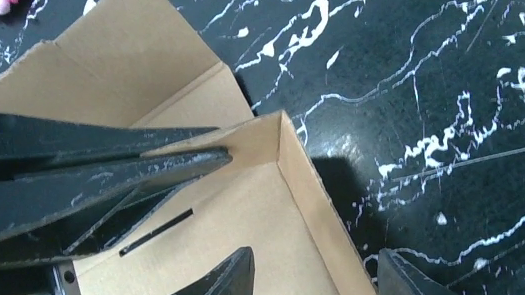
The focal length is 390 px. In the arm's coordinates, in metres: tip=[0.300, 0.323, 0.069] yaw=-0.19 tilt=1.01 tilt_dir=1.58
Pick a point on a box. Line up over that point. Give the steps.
Box: pixel (131, 66)
Where the gripper would land: (332, 256)
Gap right in the image ≈ -0.110 m
Gap up in the image ≈ 0.103 m
Image right, in the arm's axes = (cos(yaw), sin(yaw)) = (cos(-0.19), sin(-0.19)) = (0.982, -0.189)
Image up, in the arm's axes = (-sin(yaw), cos(yaw)) = (0.189, 0.982)
Move = gap right · image right + gap up · image up = -0.110 · (0.982, -0.189) + 0.103 · (0.189, 0.982) = (-0.089, 0.122) m
Target = tip + move = (0.300, 0.323) + (-0.089, 0.122) = (0.211, 0.445) m
Distance to move = √((-0.089)² + 0.122²) = 0.151 m
Lined up before the move (within 0.02 m)? 0.151 ≥ 0.02, so no
